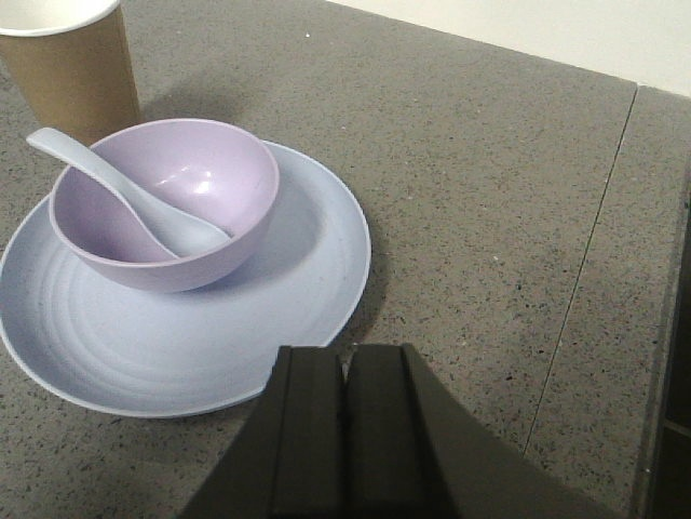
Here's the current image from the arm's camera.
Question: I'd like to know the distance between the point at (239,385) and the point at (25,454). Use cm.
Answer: Roughly 11.4 centimeters.

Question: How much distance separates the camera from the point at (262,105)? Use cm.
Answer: Roughly 49.7 centimeters.

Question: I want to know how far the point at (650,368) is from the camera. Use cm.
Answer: Roughly 32.8 centimeters.

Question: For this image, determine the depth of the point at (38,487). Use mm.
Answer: Roughly 270 millimeters.

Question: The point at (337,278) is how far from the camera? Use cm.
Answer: Roughly 34.8 centimeters.

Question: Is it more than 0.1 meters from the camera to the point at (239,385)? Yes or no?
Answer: Yes.

